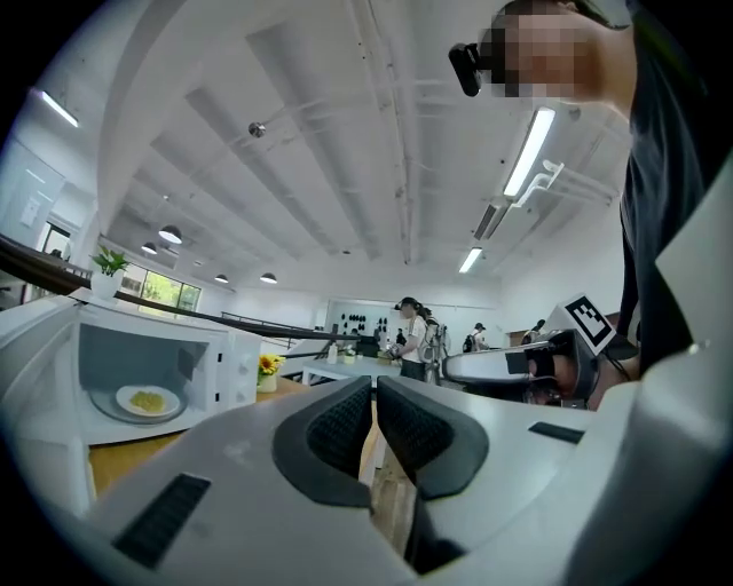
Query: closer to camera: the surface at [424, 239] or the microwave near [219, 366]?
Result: The microwave near [219, 366]
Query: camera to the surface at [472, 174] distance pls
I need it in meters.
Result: 2.08 m
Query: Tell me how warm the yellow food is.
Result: I can't tell the food's temperature from a photo.
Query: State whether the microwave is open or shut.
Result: It's open.
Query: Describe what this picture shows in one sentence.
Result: A fisheye view past a gripper's dark jaws shows a bright white room with a toy-like or real microwave holding a plate of yellow food, a person with a blurred face close by on the right, and other people working at tables in the background.
